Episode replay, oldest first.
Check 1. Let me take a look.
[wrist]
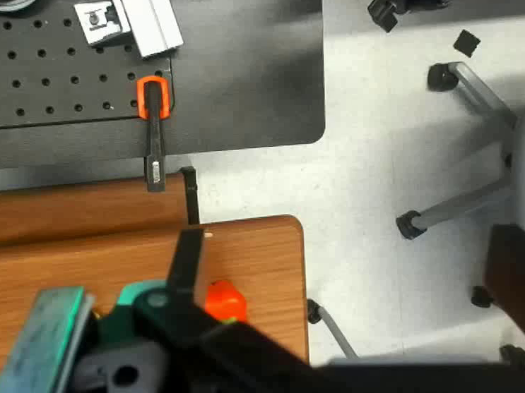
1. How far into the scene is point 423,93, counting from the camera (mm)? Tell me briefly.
Close to 1271 millimeters.
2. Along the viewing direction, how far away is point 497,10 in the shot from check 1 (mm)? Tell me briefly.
Approximately 1267 millimeters.
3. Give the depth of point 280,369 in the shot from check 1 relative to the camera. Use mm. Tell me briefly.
Maybe 87 millimeters.
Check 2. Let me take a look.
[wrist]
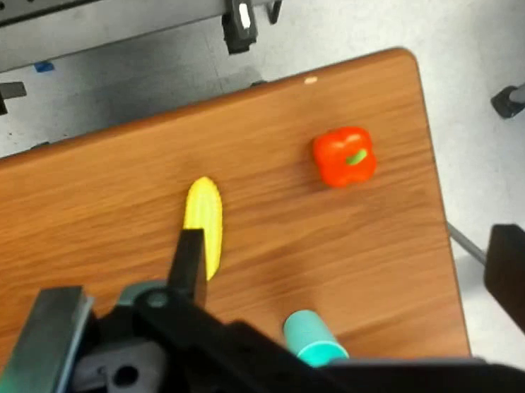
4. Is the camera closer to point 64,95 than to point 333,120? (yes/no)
no
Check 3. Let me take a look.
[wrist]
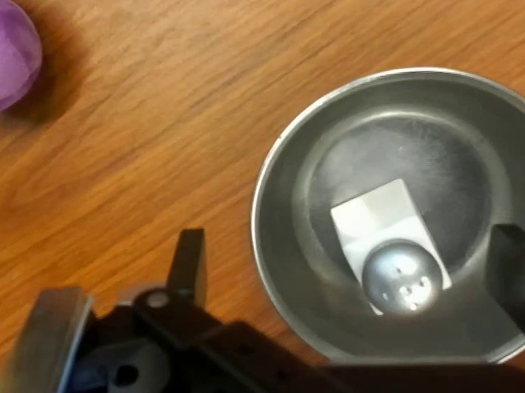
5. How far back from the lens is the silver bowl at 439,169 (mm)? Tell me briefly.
Somewhere near 228 millimeters.
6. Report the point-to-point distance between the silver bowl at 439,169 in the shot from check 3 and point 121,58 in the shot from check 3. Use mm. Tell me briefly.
Best guess: 154 millimeters.
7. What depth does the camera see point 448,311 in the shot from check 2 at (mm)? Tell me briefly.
512 millimeters from the camera.
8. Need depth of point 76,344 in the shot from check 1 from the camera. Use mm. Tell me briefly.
Its depth is about 99 millimeters.
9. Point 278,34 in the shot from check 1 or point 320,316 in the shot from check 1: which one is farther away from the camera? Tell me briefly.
That would be point 320,316 in the shot from check 1.
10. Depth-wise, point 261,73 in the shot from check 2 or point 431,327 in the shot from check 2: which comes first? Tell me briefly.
Looks like point 431,327 in the shot from check 2.
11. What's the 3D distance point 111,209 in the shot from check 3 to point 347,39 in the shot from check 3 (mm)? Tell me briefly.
roughly 139 millimeters
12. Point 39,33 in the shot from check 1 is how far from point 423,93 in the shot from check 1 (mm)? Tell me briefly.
I get 1016 millimeters.
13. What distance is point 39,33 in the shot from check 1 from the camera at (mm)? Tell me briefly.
Point 39,33 in the shot from check 1 sits about 450 millimeters away.
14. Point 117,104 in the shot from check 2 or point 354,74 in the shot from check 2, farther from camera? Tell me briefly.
Point 117,104 in the shot from check 2 sits farther back.
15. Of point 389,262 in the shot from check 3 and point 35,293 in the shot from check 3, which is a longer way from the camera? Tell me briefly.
My answer is point 35,293 in the shot from check 3.
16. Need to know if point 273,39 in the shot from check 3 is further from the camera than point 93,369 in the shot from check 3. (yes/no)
yes
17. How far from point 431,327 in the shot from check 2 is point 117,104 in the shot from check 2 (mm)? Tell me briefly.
About 841 millimeters apart.
